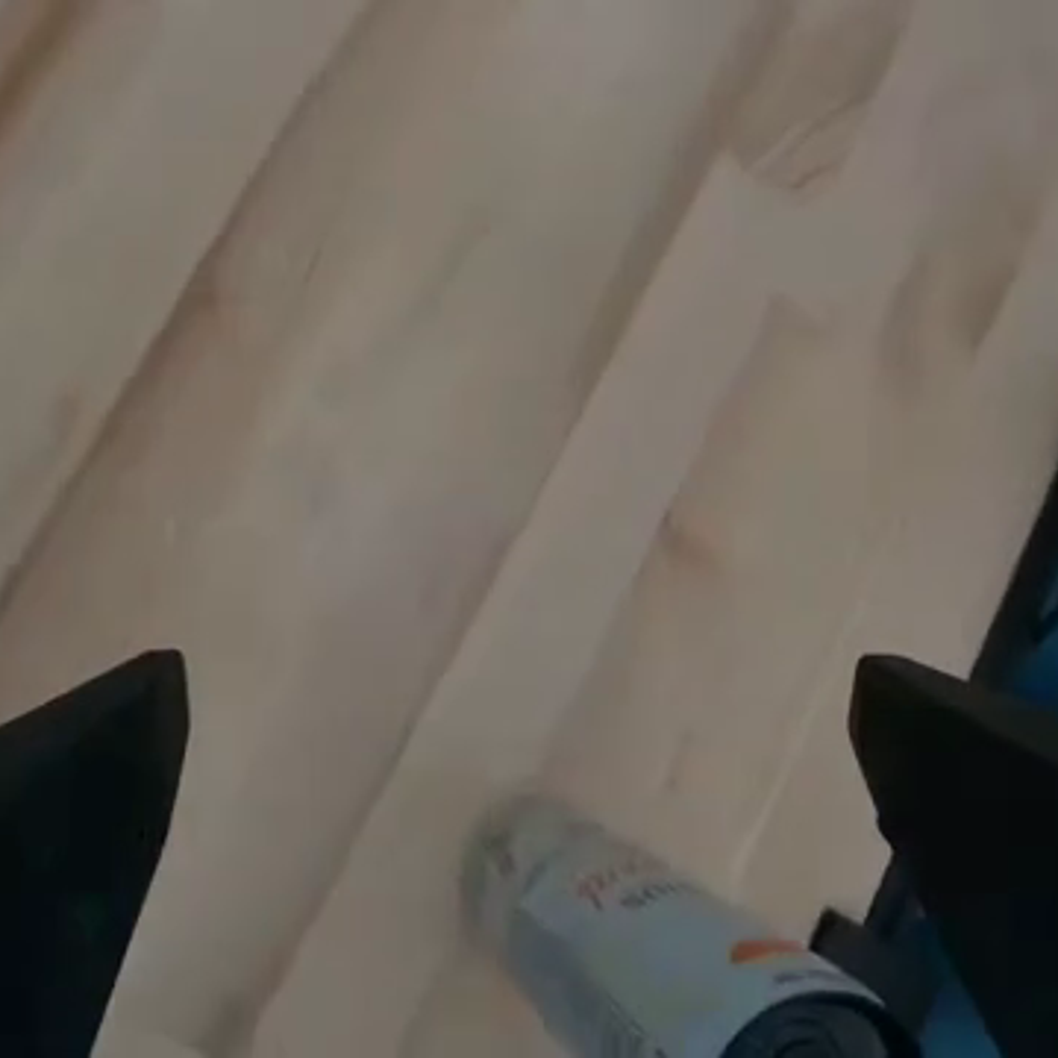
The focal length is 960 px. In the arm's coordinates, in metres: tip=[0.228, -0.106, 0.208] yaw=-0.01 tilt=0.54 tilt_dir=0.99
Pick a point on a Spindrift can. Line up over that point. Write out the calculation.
Spindrift can: pixel (656, 974)
Spot straight below the gripper: (278, 660)
Error right in the image ~ 0.067 m
Error up in the image ~ -0.067 m
Image right, in the arm's axes = (cos(yaw), sin(yaw)) = (cos(-0.01), sin(-0.01)) = (1.000, -0.010)
Image up, in the arm's axes = (-sin(yaw), cos(yaw)) = (0.010, 1.000)
Move = error right * image right + error up * image up = 0.067 * (1.000, -0.010) + (-0.067) * (0.010, 1.000) = (0.066, -0.068) m
New position = tip + move = (0.228, -0.106) + (0.066, -0.068) = (0.294, -0.174) m
Distance to move = sqrt(0.066**2 + (-0.068)**2) = 0.095 m
Lined up before the move (within 0.02 m)? 0.095 >= 0.02, so no
